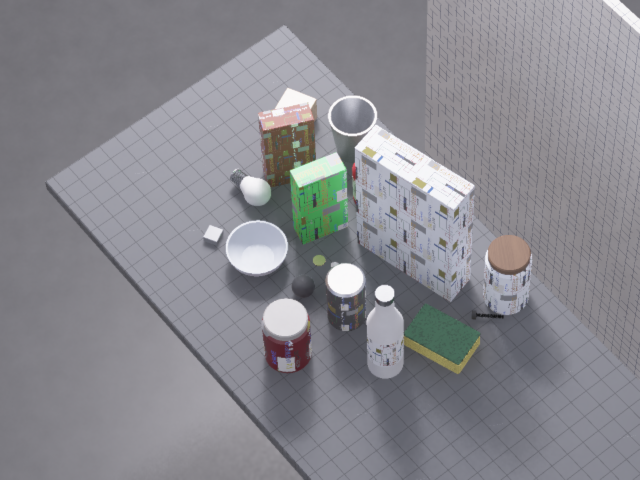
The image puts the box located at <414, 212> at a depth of 3.85 meters.
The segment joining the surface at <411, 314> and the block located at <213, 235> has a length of 0.37 meters.
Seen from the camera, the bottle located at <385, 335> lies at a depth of 3.81 meters.
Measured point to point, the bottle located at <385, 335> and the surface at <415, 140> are 1.50 meters apart.
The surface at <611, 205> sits 4.48 meters from the camera.
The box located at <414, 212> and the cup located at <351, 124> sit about 0.36 meters from each other.
